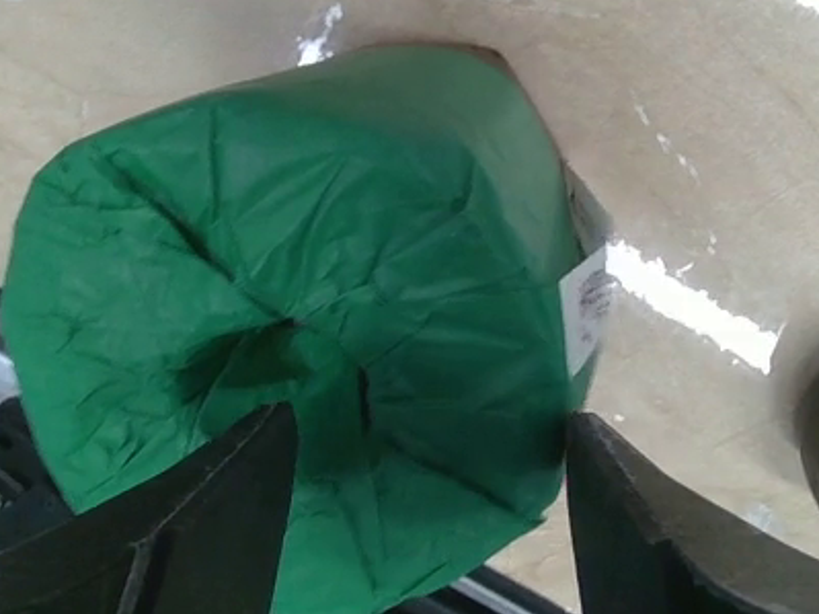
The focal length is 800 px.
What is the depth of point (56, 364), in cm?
15.2
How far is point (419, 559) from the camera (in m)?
0.158
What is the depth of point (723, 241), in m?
0.237
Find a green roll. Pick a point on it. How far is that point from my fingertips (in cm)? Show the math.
Where the fingertips would meet: at (426, 432), depth ≈ 14.8 cm
Green roll: at (337, 237), depth ≈ 13.5 cm
Forward = object depth − fingertip depth = 13.5 − 14.8 = -1.3 cm
Right of the fingertips ≈ -1.4 cm
Down from the fingertips ≈ -3.5 cm
Straight-line distance = √(forward² + right² + down²) = √((-1.3)² + (-1.4)² + (-3.5)²) = 4.0 cm
